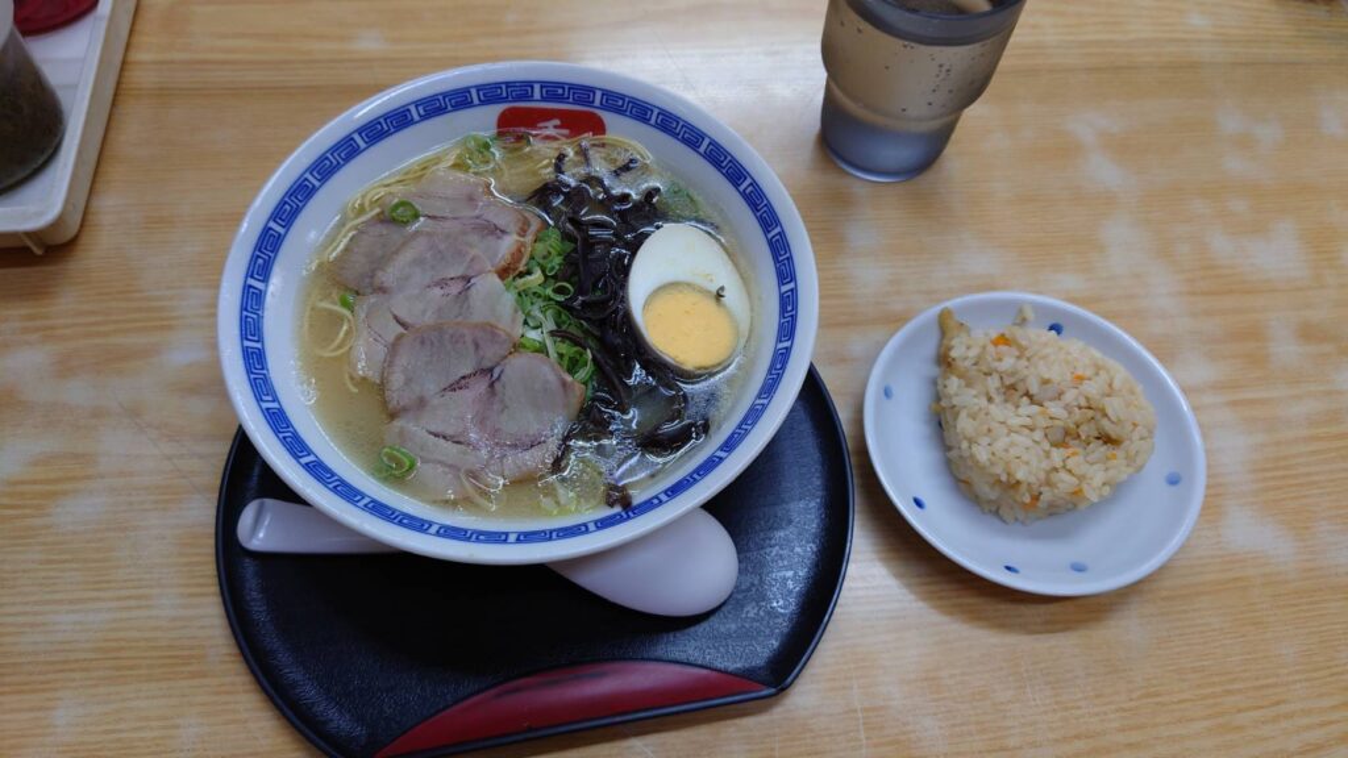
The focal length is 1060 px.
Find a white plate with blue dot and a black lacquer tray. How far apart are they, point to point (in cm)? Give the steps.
White plate with blue dot: pixel (1056, 538), depth ≈ 42.8 cm
Black lacquer tray: pixel (535, 617), depth ≈ 38.3 cm
Difference across the image ≈ 20.6 cm
Depth difference = 42.8 − 38.3 = 4.5 cm
Straight-line distance = √(difference across the image² + depth difference²) = √(20.6² + 4.5²) = 21.1 cm
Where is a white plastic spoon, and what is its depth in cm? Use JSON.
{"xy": [610, 575], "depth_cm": 37.1}
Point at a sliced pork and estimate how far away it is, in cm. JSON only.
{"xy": [446, 225], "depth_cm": 43.8}
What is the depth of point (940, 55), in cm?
44.8
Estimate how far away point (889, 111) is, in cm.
48.3
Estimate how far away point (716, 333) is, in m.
0.412
